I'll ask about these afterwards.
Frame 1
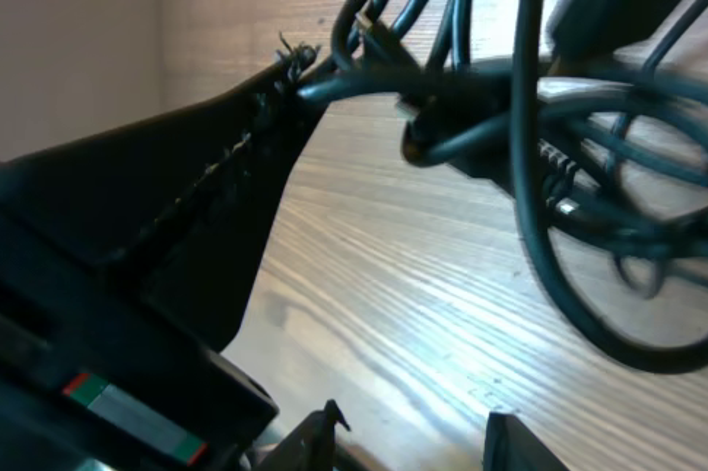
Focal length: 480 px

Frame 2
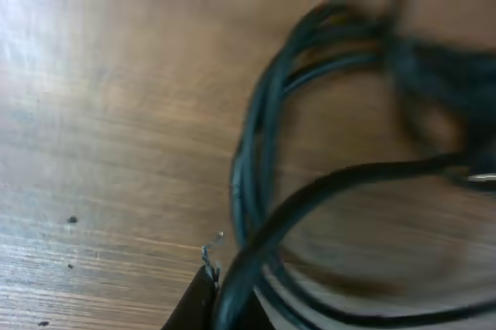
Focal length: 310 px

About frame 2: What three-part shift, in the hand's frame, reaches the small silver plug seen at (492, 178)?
right: 134 mm, up: 3 mm, forward: 65 mm
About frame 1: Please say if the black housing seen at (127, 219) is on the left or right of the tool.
left
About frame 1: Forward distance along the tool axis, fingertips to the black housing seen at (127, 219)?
11 mm
